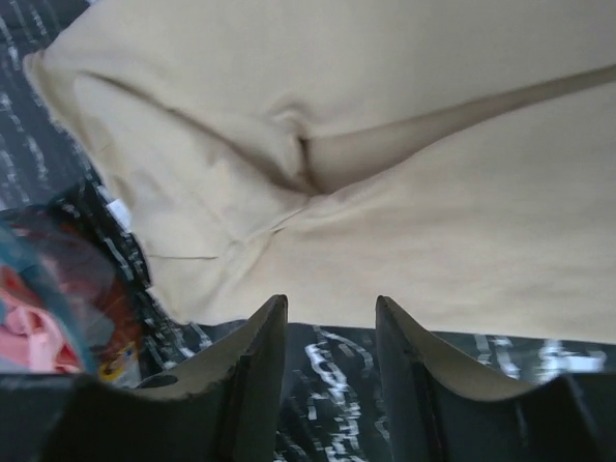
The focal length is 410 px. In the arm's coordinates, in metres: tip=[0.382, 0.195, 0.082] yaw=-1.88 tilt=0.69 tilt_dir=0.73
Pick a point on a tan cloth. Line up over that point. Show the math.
Tan cloth: pixel (274, 145)
Spot straight below the gripper: (413, 233)
Error right in the picture ≈ -0.080 m
Error up in the picture ≈ 0.031 m
Picture right, in the arm's axes = (cos(yaw), sin(yaw)) = (cos(-1.88), sin(-1.88)) = (-0.304, -0.953)
Picture up, in the arm's axes = (-sin(yaw), cos(yaw)) = (0.953, -0.304)
Move = error right × picture right + error up × picture up = -0.080 × (-0.304, -0.953) + 0.031 × (0.953, -0.304) = (0.054, 0.067) m
Target = tip + move = (0.382, 0.195) + (0.054, 0.067) = (0.436, 0.262) m
Distance to move = √(0.054² + 0.067²) = 0.086 m
Lined up already (within 0.02 m)? 0.086 ≥ 0.02, so no
